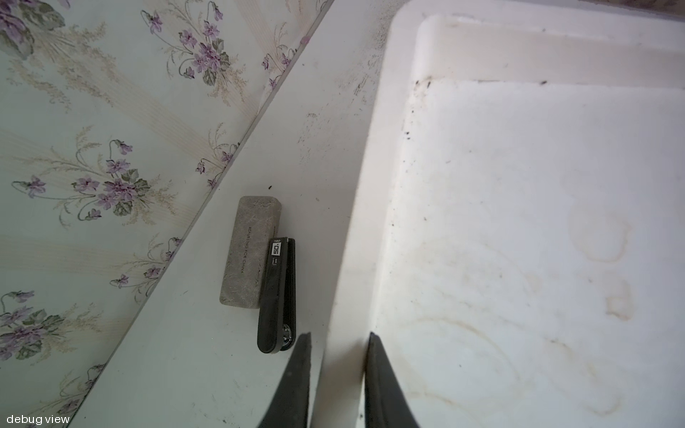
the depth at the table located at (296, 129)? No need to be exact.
roughly 451 mm
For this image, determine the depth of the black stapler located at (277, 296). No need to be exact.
roughly 327 mm
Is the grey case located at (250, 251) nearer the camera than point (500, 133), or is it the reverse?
point (500, 133)
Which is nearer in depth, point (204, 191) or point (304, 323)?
point (304, 323)
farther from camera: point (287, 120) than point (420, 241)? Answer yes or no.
yes
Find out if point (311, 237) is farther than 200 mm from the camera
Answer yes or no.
yes
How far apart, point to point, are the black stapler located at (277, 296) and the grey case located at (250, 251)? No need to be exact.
roughly 84 mm
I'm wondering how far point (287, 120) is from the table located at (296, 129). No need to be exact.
roughly 30 mm
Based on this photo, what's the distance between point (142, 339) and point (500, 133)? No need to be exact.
roughly 556 mm
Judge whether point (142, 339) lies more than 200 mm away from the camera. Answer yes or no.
yes
